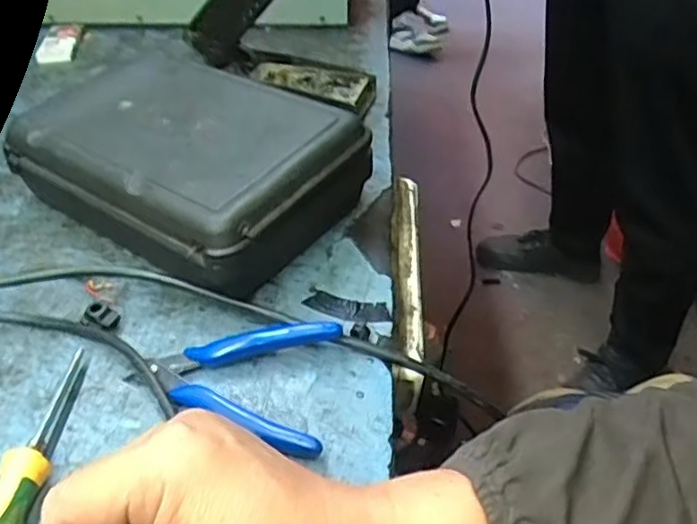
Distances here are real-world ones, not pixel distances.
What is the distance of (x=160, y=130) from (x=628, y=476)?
36.1 centimetres

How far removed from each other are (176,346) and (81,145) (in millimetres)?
162

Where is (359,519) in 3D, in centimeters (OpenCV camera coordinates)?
(0.4, 9.8, 25.0)

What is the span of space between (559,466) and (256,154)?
266 millimetres

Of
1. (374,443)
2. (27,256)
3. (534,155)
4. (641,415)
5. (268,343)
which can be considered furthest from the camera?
(534,155)

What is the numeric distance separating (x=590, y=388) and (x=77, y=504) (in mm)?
1261

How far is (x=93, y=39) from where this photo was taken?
0.758m

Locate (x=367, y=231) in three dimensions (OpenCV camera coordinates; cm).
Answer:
(1.4, -2.2, 48.0)

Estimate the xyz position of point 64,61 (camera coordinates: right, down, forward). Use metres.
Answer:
(-0.314, -0.221, 0.716)

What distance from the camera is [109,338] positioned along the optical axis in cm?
38.7

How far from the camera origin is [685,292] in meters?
1.245

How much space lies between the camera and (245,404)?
36.4cm

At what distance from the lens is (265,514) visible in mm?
229

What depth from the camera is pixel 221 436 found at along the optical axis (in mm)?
243

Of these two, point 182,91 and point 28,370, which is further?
point 182,91

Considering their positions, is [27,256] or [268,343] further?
[27,256]

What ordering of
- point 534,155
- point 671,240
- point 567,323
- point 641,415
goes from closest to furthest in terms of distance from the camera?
point 641,415
point 671,240
point 567,323
point 534,155

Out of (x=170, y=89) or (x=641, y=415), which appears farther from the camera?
(x=170, y=89)

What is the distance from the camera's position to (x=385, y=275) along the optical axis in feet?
1.458

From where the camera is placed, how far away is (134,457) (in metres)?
0.231

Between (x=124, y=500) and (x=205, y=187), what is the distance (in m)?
0.225

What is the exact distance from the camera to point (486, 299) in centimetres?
159.3

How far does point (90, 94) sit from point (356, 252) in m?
0.239
